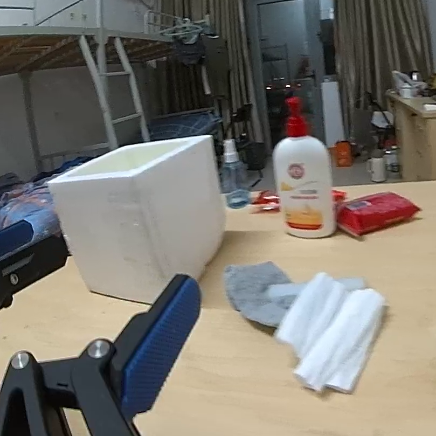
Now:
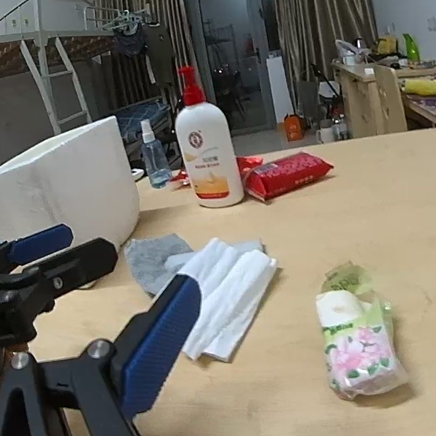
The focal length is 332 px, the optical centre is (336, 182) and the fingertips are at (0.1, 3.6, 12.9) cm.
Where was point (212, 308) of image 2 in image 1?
[335, 343]
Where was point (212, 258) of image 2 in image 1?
[323, 293]
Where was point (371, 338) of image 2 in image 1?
out of view
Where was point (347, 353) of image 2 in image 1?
out of view
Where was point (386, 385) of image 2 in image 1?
out of view
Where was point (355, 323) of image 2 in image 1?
out of view
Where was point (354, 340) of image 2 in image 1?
out of view
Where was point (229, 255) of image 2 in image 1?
[338, 291]
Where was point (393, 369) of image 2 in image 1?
out of view
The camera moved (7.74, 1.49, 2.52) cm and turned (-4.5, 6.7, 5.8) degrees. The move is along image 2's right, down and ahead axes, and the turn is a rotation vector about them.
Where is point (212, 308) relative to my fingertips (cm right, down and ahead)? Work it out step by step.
Match in image 1: (335, 343)
Lens distortion: too large to triangulate
Depth by eye: about 22.8 cm
Right of the camera: about -9.5 cm
Down from the camera: about 9.6 cm
From the fingertips = (right, down, depth) - fingertips = (-9.5, 9.6, 22.8) - (0.1, 3.6, 12.9) = (-9.6, 6.0, 9.9) cm
Between the fingers? no
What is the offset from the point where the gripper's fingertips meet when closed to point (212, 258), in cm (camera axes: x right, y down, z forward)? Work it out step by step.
Match in image 1: (323, 293)
Lens distortion: too large to triangulate
Depth by eye: about 29.1 cm
Right of the camera: about -11.7 cm
Down from the camera: about 7.2 cm
From the fingertips = (right, down, depth) - fingertips = (-11.7, 7.2, 29.1) - (0.1, 3.6, 12.9) = (-11.8, 3.6, 16.2) cm
Between the fingers? no
